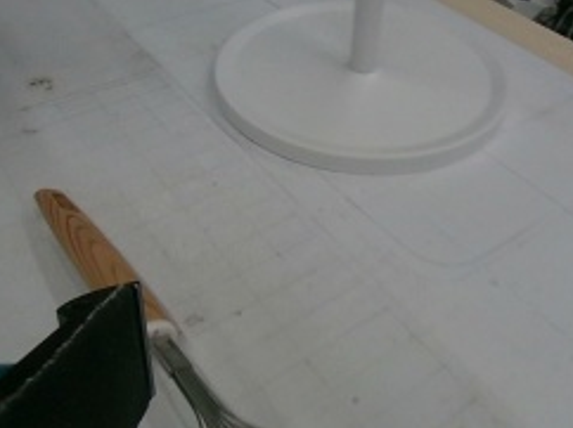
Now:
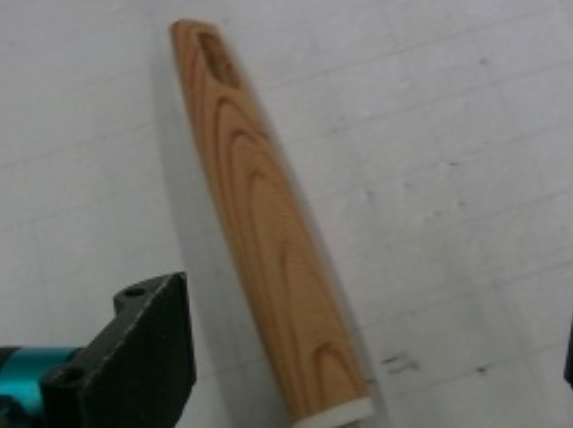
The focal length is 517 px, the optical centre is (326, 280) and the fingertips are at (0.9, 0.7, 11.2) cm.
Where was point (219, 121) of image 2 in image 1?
[69, 225]
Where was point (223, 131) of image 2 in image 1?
[72, 229]
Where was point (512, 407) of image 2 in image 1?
[257, 324]
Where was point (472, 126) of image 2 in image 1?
[213, 211]
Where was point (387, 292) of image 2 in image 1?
[180, 290]
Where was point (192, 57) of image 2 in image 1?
[50, 203]
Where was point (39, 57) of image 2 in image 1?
out of view
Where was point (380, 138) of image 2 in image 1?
[164, 226]
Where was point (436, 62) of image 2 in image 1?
[189, 189]
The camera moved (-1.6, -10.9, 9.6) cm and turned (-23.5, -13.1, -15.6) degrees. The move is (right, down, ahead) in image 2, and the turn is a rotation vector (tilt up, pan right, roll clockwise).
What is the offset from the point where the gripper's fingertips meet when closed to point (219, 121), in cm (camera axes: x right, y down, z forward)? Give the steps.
Same point in image 1: (69, 225)
Lens distortion: small
With the camera's turn undone = (69, 225) rotated by (23.5, 13.1, 15.6) degrees = (230, -57)
Parallax in y = -57 - 121 = -178 px
Pixels from centre = -57 - 280 = -337 px
Depth = (focal length * move down - pixels from centre * move ahead) / parallax = (517 * (-10.9) - (-337) * 9.6) / (-178) = (-5635.3 - (-3235.2)) / (-178) = -2400.1 / (-178) = 13.5 cm
Right of the camera = (x - centre x) * depth / focal length = (219 - 326) * 13.5 / 517 = -2.8 cm
Down from the camera = (y - centre y) * depth / focal length = (121 - 280) * 13.5 / 517 = -4.2 cm
Offset = (right, down, depth) - fingertips = (-2.8, -4.2, 13.5) - (0.9, 0.7, 11.2) = (-3.7, -4.9, 2.3) cm
If I closed now, would that point be between the fingertips? no
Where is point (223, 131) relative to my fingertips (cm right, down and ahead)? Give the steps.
Same point in image 1: (72, 229)
Lens distortion: small
With the camera's turn undone = (72, 229) rotated by (23.5, 13.1, 15.6) degrees = (233, -51)
Parallax in y = -51 - 131 = -182 px
Pixels from centre = -51 - 280 = -331 px
Depth = (focal length * move down - pixels from centre * move ahead) / parallax = (517 * (-10.9) - (-331) * 9.6) / (-182) = (-5635.3 - (-3177.6)) / (-182) = -2457.7 / (-182) = 13.5 cm
Right of the camera = (x - centre x) * depth / focal length = (223 - 326) * 13.5 / 517 = -2.7 cm
Down from the camera = (y - centre y) * depth / focal length = (131 - 280) * 13.5 / 517 = -3.9 cm
Offset = (right, down, depth) - fingertips = (-2.7, -3.9, 13.5) - (0.9, 0.7, 11.2) = (-3.6, -4.6, 2.3) cm
If I closed now, would that point be between the fingertips? no
